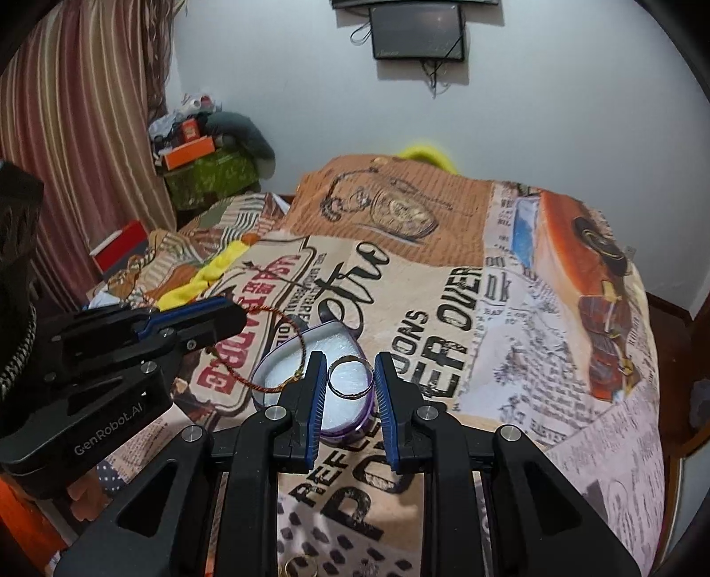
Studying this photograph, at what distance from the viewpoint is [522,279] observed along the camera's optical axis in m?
0.310

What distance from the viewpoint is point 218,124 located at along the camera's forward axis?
1143 millimetres

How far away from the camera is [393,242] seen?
1.380ft

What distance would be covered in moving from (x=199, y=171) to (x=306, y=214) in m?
1.116

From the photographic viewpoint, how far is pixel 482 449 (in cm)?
6.2

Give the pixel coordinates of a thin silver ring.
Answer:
(352, 378)

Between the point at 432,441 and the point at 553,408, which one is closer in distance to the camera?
the point at 432,441

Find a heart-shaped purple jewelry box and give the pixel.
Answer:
(351, 433)

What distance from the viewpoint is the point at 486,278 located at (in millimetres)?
310

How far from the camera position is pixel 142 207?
1.312 metres

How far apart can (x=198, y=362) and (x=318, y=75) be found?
1.411 m

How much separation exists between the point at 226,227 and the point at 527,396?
95.7 centimetres

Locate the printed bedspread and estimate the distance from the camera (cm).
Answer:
(510,337), 23.1 cm

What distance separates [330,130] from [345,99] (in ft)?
0.646

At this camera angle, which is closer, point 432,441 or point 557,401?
point 432,441

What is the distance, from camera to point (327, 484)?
0.491 ft

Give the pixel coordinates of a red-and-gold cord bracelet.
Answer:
[284,351]

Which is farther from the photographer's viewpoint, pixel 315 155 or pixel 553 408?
pixel 315 155

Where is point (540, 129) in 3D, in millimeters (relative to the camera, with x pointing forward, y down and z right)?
(796, -705, 838)

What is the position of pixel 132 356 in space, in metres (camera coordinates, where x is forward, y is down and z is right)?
(0.081, 0.024, -0.083)

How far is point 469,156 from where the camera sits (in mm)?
1047
